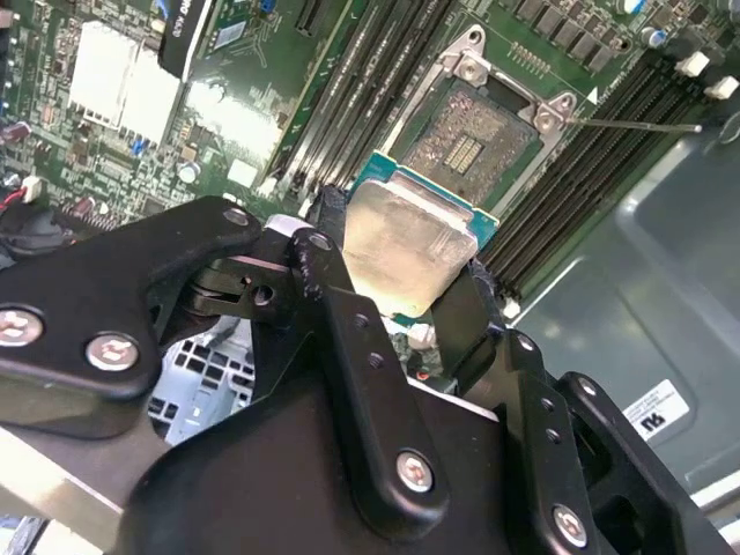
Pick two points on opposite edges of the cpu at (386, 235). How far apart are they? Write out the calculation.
Real span ≈ 4.1 cm
Opposite edges: (346, 212), (456, 275)
Apparent span = √((456 − 346)² + (275 − 212)²) = 127 px
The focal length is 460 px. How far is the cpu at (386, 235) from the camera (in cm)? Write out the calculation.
Depth = focal length × real span / apparent span = 460 × 4.1 / 127 = 14.9 cm
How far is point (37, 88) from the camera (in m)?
0.221
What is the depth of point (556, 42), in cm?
20.2
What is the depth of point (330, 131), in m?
0.229
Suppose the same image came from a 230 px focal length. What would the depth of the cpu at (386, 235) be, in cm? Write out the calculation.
Depth = focal length × real span / apparent span = 230 × 4.1 / 127 = 7.4 cm
